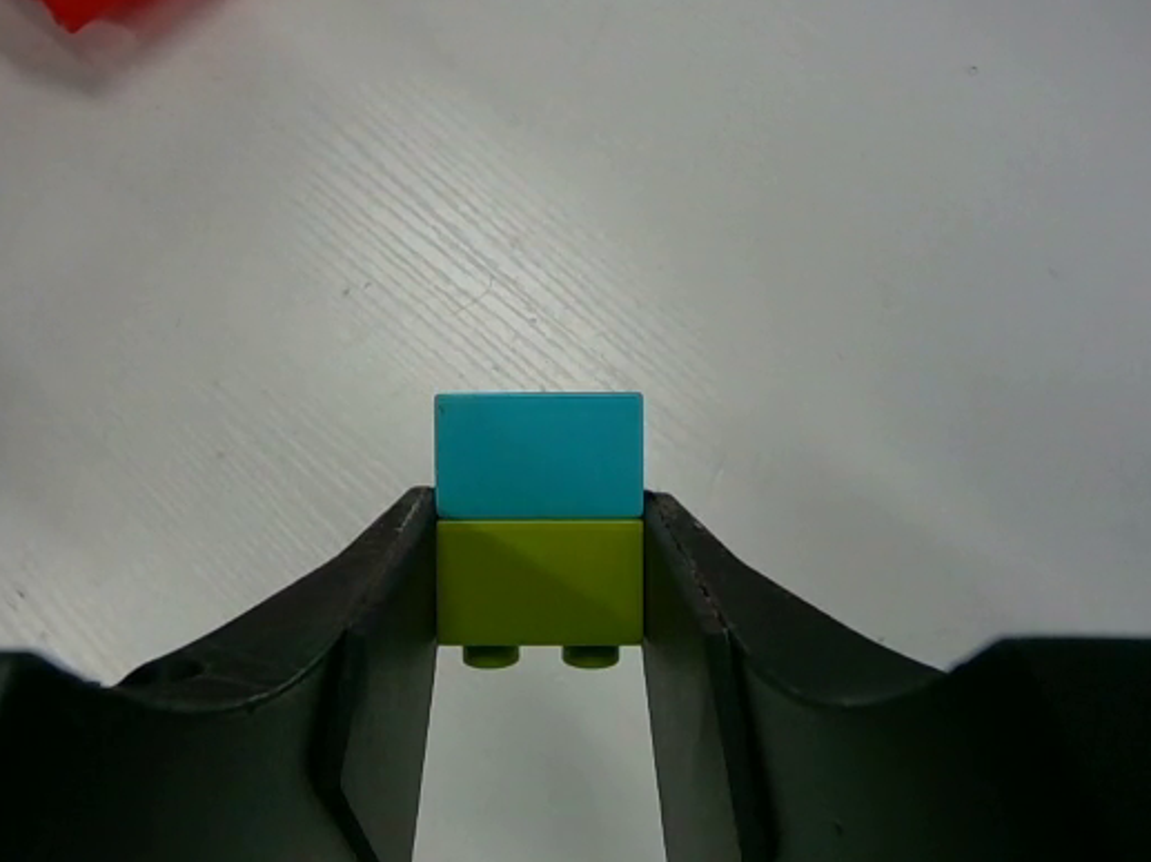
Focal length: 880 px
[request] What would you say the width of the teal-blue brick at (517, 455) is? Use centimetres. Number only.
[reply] 1.8
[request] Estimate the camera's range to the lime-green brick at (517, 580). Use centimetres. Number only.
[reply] 13.2
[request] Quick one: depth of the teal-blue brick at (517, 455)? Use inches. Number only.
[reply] 5.2
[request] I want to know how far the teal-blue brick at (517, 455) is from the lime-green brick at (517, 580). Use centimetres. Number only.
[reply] 1.9
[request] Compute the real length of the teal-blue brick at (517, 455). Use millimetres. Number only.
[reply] 31
